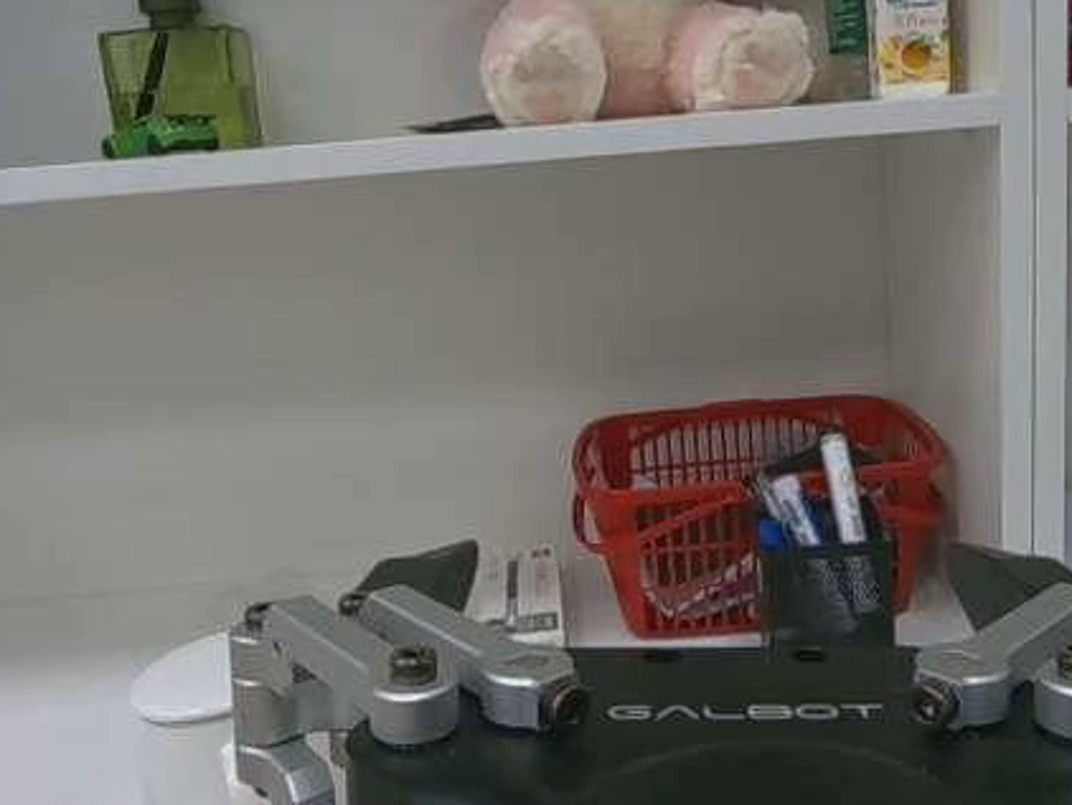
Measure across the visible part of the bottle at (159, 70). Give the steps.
True size ≈ 9.9 cm
Opposite edges: (104, 75), (254, 63)
Size in pixels = √((254 - 104)² + (75 - 63)²) = 150 px
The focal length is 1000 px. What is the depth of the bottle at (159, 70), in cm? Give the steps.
Depth = focal length · true size / size in pixels = 1000 · 9.9 / 150 = 66.0 cm
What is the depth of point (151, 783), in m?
0.457
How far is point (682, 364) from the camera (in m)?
0.799
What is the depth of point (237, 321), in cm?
77.1
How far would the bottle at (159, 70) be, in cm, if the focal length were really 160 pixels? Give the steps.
Depth = focal length · true size / size in pixels = 160 · 9.9 / 150 = 10.6 cm
